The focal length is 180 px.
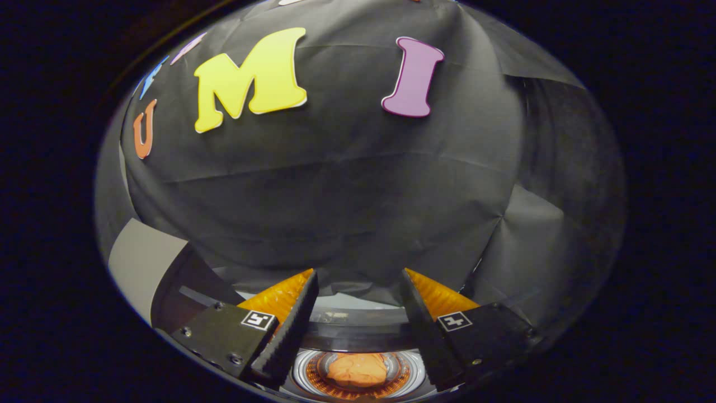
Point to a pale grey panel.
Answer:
[142, 263]

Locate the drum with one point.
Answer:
(305, 378)

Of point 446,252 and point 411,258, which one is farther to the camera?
point 411,258

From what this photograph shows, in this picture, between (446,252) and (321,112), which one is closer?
(321,112)

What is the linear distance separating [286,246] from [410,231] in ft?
1.575

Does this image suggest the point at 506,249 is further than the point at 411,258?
No

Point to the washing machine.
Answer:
(358, 336)

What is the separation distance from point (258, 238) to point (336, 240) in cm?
31.7

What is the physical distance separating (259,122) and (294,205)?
0.997 ft

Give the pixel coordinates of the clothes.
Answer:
[357, 369]

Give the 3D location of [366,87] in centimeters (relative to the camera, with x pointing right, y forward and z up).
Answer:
(0.7, 33.5, 31.3)

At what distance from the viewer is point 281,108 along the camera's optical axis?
0.344 meters

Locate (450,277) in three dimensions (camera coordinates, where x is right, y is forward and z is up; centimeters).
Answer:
(34.1, 59.1, -33.1)

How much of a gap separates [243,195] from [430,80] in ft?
2.149

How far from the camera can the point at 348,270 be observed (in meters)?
0.776

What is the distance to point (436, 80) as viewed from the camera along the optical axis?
31.6cm

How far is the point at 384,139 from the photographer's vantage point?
428 mm

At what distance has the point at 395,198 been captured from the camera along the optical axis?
540 millimetres

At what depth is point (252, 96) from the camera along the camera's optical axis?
0.988ft

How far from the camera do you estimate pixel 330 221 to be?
0.588m

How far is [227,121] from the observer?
1.089 ft
